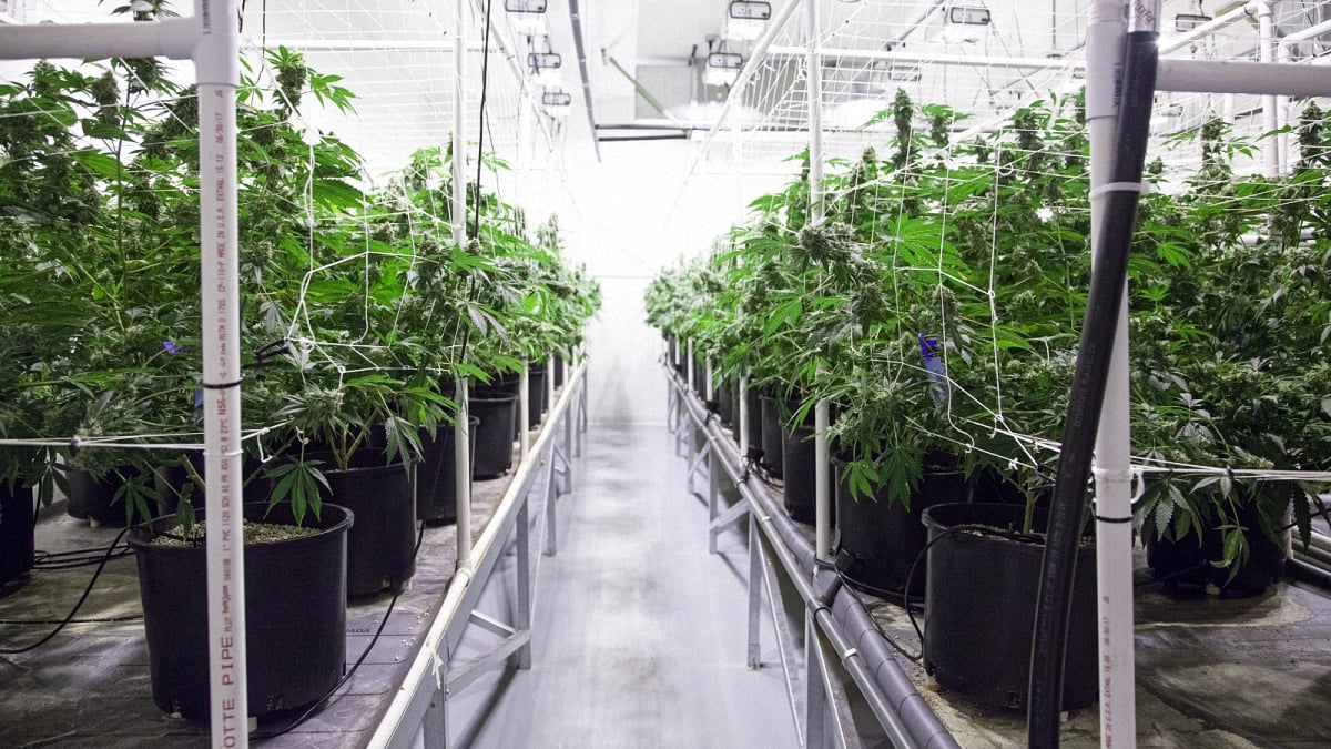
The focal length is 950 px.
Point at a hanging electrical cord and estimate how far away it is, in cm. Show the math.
Pixel: (1090, 392)
Opposite edges: (1032, 744), (1149, 30)
Size in pixels = sqrt((1149 - 1032)^2 + (744 - 30)^2) = 724 px
Real size: about 80.1 cm
Depth = focal length * real size / size in pixels = 950 * 80.1 / 724 = 105.1 cm
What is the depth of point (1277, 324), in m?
1.860
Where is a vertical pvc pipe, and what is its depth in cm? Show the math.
Pixel: (461, 473)
Opposite edges: (460, 377), (464, 567)
Size in pixels = sqrt((464 - 460)^2 + (567 - 377)^2) = 190 px
Real size: about 42.2 cm
Depth = focal length * real size / size in pixels = 950 * 42.2 / 190 = 211.0 cm
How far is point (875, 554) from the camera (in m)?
2.065
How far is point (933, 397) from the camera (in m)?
1.714
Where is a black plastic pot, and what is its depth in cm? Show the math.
Pixel: (271, 616)
Opposite edges: (148, 640), (345, 591)
Size in pixels = sqrt((345 - 148)^2 + (640 - 591)^2) = 203 px
Real size: about 32.5 cm
Depth = focal length * real size / size in pixels = 950 * 32.5 / 203 = 152.1 cm
